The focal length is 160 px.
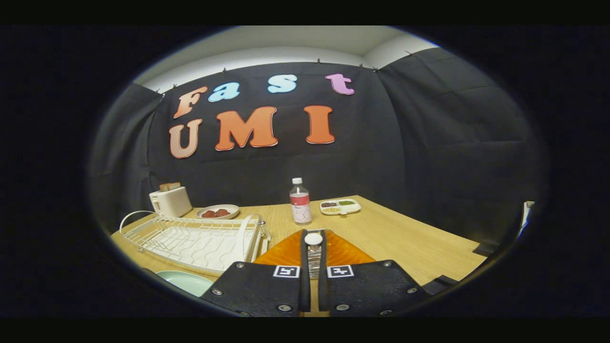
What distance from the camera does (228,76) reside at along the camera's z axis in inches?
27.19

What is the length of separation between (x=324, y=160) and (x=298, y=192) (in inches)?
15.55

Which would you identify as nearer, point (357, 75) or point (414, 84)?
point (414, 84)

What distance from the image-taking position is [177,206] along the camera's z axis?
51.2 centimetres

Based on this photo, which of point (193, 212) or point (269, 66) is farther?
point (269, 66)

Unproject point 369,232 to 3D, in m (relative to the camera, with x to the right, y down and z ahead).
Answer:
(0.165, 0.169, 0.378)

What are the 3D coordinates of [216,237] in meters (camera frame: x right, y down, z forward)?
(-0.275, 0.205, 0.377)

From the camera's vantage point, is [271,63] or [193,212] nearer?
[193,212]

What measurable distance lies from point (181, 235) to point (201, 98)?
2.924 ft

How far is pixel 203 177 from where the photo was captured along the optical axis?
739 millimetres

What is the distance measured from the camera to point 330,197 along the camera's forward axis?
2.744ft

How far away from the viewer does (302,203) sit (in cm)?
46.5

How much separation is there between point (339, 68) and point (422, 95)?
22.12 inches

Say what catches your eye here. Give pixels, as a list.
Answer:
- plate [186,282]
- orange basket [286,252]
- spoon [313,239]

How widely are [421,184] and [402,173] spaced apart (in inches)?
6.51

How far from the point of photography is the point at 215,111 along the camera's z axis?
2.327 feet

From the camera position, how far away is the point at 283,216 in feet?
1.877

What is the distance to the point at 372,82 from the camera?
79.9 centimetres
